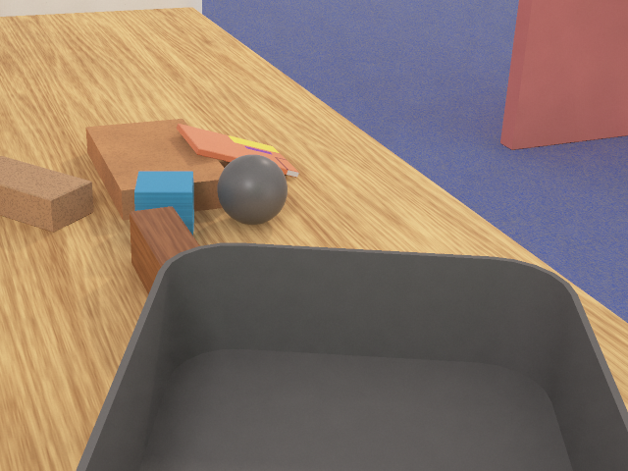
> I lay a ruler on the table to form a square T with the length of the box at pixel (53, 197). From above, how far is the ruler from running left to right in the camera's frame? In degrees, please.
62
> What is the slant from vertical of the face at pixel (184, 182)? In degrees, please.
90
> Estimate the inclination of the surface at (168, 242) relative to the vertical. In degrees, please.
90
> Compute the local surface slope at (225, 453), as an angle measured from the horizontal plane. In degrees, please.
0
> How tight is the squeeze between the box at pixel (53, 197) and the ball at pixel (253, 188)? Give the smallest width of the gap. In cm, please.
8
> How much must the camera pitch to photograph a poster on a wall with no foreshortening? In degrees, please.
25
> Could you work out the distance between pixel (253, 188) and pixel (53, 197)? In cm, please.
12
